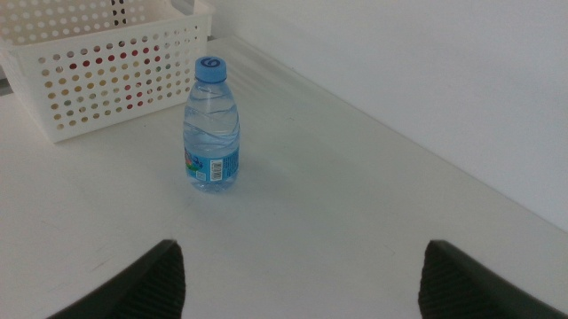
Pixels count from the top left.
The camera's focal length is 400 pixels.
how much further forward from the gripper tips to the bottle at (211,124)
Use a full sentence.
Measured along the approach axis, the fingertips are short of the bottle at (211,124) by 31.4 centimetres.
Is the bottle at (211,124) to the gripper's left or to its right? Use a full sentence.
Relative to the end effector, the bottle at (211,124) falls on the left.
